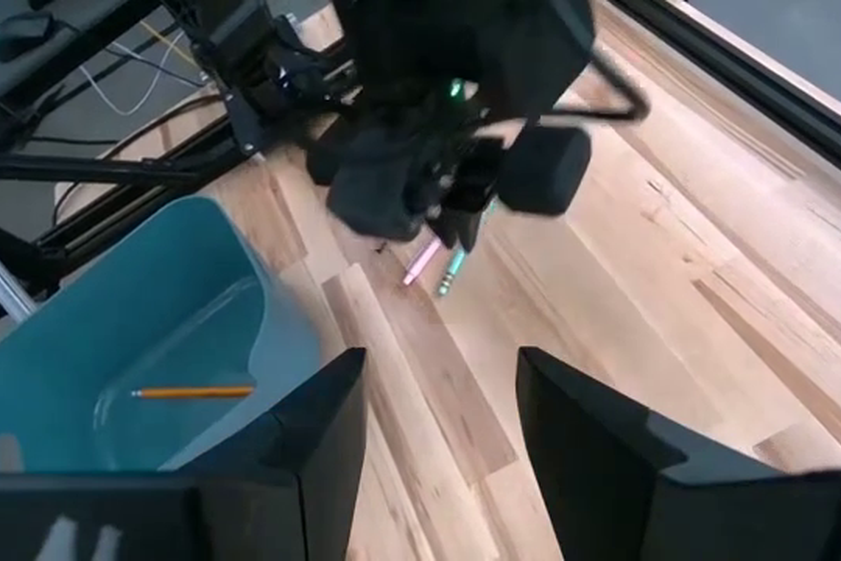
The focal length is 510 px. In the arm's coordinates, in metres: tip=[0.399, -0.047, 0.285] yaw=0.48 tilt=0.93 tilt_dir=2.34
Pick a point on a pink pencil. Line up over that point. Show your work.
Pink pencil: at (424, 257)
Spot straight below the gripper: (568, 505)
Error right in the picture ≈ -0.095 m
Error up in the picture ≈ 0.214 m
Picture right, in the arm's axes = (cos(yaw), sin(yaw)) = (cos(0.48), sin(0.48)) = (0.887, 0.462)
Picture up, in the arm's axes = (-sin(yaw), cos(yaw)) = (-0.462, 0.887)
Move = error right × picture right + error up × picture up = -0.095 × (0.887, 0.462) + 0.214 × (-0.462, 0.887) = (-0.183, 0.146) m
Target = tip + move = (0.399, -0.047) + (-0.183, 0.146) = (0.216, 0.099) m
Length of the move = √((-0.183)² + 0.146²) = 0.234 m
Lined up to begin with (within 0.02 m)? 0.234 ≥ 0.02, so no
